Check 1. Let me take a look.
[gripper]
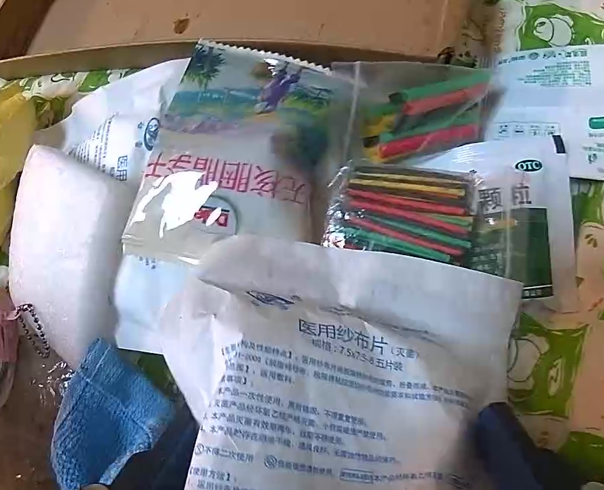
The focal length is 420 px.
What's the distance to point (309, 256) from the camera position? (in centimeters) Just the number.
10.9
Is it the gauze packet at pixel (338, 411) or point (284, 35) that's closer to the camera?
gauze packet at pixel (338, 411)
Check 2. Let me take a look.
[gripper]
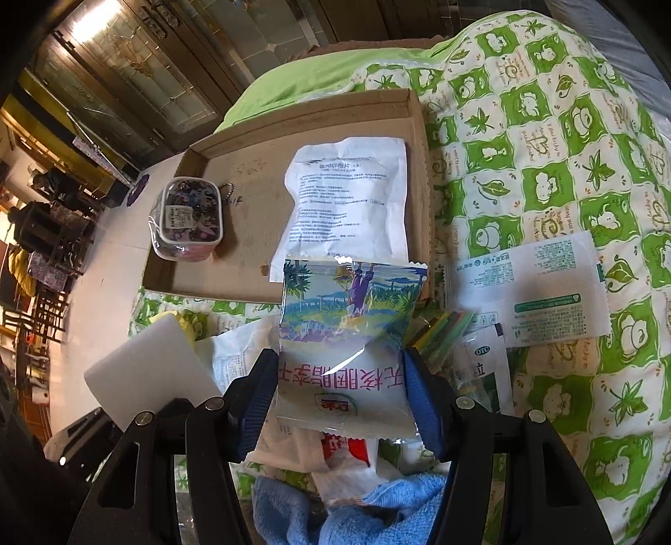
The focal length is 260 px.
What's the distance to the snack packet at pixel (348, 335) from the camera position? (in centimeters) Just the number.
11.3
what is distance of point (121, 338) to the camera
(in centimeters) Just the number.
110.8
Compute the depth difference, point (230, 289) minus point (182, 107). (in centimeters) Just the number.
-81.8
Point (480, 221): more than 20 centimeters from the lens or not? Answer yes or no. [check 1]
no
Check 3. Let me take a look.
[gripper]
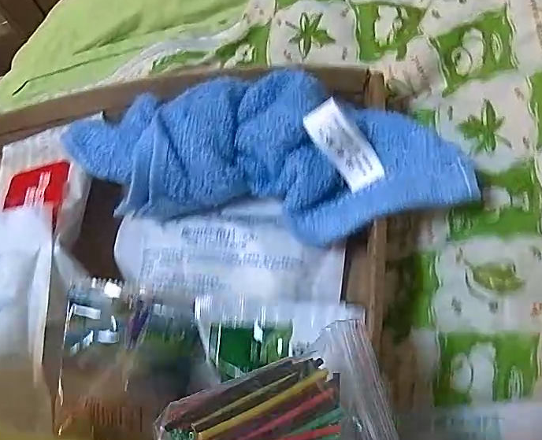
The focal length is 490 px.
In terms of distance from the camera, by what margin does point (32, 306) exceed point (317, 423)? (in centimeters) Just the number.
9.8
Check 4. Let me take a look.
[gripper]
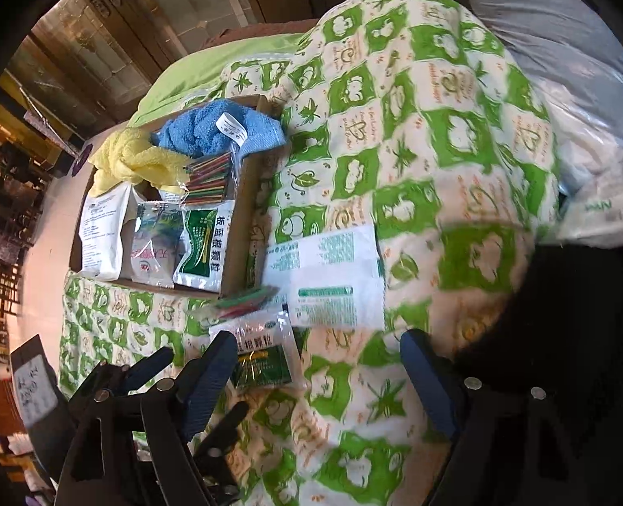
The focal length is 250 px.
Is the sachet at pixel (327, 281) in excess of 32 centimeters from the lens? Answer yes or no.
no
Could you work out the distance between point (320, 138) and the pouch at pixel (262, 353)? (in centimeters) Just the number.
18.4
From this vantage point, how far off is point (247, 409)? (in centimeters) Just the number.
14.8
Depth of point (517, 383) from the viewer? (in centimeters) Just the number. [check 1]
11.8
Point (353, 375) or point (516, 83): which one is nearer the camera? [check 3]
point (353, 375)
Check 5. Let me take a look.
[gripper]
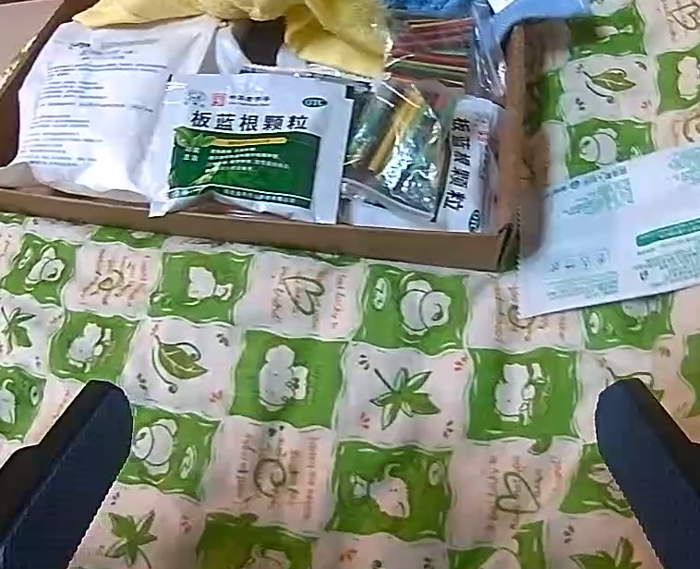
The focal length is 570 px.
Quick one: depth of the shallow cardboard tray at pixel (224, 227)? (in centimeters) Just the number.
24.7
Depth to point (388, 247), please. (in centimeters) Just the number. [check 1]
13.5
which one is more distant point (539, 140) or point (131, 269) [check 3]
point (131, 269)
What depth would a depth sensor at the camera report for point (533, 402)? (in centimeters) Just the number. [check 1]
11.0
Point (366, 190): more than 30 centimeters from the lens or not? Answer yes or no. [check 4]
no
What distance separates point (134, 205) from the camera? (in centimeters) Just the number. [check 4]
22.6
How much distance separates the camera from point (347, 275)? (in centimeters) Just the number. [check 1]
10.8
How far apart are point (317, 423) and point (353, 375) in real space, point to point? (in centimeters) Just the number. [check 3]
1.8
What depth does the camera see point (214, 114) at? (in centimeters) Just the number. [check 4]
19.4
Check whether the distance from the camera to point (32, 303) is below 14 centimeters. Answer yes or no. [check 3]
no
